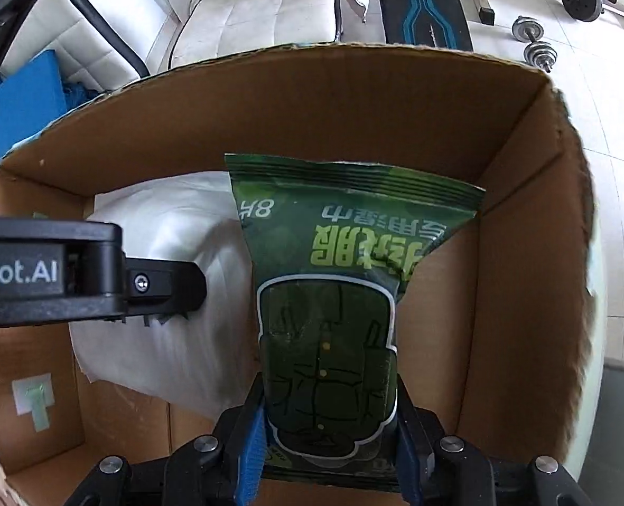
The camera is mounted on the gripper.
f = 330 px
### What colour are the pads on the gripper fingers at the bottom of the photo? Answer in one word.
Blue

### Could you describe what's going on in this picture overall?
A black gripper with blue pads is at a green packet over an open cardboard box. A white, bag-like item lies in the box beside another black robotic part. Light-coloured seats, a tiled floor and a dumbbell can be seen beyond the box.

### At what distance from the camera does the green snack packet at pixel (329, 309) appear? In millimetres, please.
81 mm

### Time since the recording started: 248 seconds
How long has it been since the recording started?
It has been 248 seconds since the recording started.

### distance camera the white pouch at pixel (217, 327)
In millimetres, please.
138 mm

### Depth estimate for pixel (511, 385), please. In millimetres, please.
110 mm

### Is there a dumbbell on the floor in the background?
Yes, near the top right.

